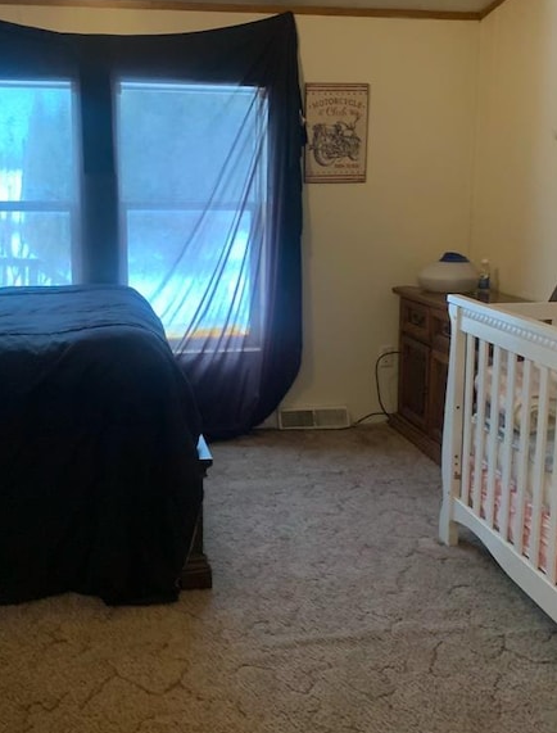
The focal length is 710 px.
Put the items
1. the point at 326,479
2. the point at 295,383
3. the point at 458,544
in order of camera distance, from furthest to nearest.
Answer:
the point at 295,383, the point at 326,479, the point at 458,544

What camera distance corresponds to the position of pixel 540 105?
10.6ft

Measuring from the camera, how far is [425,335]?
354cm

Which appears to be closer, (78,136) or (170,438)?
(170,438)

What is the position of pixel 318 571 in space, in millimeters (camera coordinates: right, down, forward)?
(129, 668, 2415)

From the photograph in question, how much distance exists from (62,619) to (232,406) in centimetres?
174

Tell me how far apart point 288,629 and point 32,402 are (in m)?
0.98

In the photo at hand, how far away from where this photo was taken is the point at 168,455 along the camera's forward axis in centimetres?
212

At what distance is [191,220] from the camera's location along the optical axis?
3.55 m

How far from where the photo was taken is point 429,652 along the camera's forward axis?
2.01 meters

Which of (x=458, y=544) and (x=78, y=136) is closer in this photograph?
(x=458, y=544)

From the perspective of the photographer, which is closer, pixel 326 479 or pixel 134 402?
pixel 134 402

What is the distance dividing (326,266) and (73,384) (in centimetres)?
204

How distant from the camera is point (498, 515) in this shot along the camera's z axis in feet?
7.56

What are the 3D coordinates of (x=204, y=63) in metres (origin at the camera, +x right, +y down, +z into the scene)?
(-0.36, -1.48, 3.37)

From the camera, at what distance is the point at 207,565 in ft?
7.54

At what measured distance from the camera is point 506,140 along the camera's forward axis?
140 inches

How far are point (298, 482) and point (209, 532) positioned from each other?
2.00ft

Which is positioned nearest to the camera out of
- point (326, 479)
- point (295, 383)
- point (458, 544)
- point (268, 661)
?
point (268, 661)

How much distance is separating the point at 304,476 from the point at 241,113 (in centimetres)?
179

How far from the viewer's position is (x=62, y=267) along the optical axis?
3506 mm

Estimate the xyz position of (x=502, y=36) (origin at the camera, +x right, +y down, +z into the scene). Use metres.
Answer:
(1.12, -1.66, 3.52)

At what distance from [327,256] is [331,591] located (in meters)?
1.98
